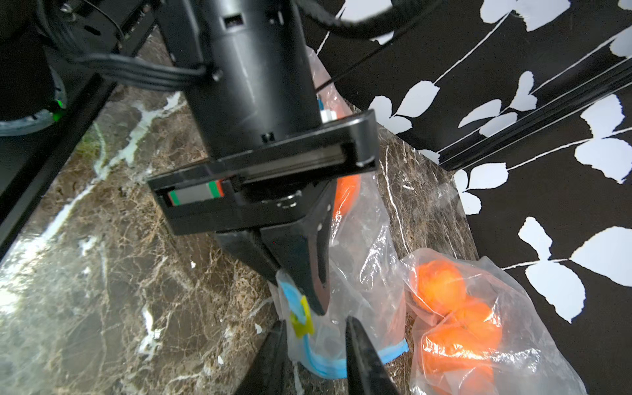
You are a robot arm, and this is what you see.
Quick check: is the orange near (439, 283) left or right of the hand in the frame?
right
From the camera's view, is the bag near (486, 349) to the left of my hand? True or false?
false
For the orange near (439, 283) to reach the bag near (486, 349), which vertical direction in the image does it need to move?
down
